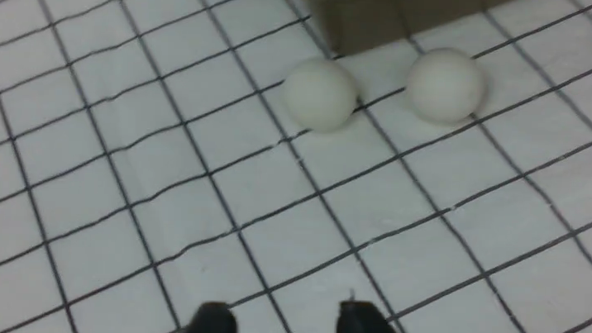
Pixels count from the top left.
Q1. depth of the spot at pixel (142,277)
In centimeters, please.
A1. approximately 37.8 cm

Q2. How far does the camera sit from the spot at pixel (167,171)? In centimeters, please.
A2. approximately 41.3 cm

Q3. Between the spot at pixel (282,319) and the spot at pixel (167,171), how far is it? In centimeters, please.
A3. approximately 11.0 cm

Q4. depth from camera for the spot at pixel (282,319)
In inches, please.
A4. approximately 14.1 in

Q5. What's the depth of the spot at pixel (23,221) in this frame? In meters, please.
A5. approximately 0.405 m

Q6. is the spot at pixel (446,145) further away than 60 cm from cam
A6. nope

